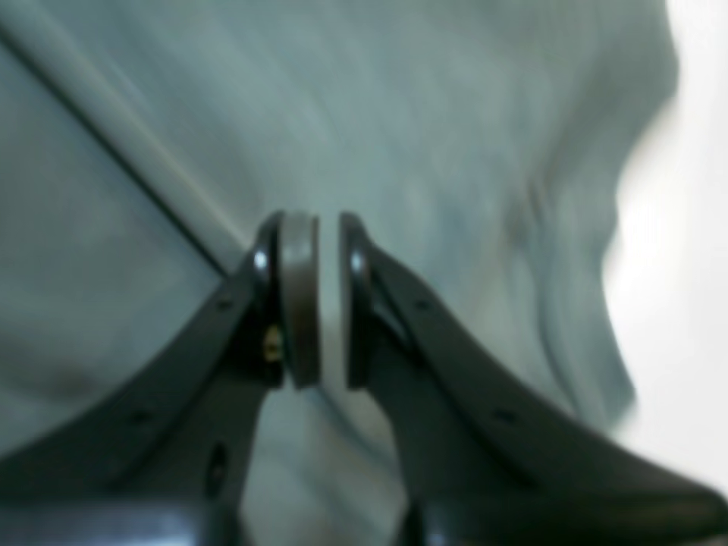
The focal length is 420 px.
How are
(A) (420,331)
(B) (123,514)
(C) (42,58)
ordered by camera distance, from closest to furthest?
(B) (123,514), (A) (420,331), (C) (42,58)

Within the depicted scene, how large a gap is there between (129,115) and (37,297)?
0.07m

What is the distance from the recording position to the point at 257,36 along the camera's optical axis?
143 mm

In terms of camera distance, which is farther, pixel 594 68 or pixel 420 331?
pixel 594 68

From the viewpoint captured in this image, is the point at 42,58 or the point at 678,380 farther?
the point at 678,380

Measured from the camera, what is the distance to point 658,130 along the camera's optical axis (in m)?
0.19

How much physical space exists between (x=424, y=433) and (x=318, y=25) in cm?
14.3

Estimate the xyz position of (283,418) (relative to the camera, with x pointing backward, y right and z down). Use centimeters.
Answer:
(-14.5, -2.9, 5.2)

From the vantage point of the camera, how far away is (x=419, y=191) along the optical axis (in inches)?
6.40

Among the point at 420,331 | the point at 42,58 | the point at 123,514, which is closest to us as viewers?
the point at 123,514

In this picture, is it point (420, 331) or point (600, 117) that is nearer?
point (420, 331)

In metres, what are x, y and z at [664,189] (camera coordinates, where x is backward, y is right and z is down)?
(-0.196, 0.133, -0.037)

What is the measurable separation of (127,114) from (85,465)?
0.12 m

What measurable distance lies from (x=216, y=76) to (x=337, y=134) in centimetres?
4.7

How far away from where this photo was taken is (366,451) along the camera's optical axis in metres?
0.15

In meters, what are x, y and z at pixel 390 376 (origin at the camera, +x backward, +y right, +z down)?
(-0.085, 0.005, 0.021)

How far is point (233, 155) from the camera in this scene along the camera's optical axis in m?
0.14

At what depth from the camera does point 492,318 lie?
17.5 centimetres

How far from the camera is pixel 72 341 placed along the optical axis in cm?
12.9

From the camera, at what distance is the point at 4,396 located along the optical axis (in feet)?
0.41

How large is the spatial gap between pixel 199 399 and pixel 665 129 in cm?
22.3

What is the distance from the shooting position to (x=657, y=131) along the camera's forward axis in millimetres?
194

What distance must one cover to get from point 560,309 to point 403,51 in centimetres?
12.2
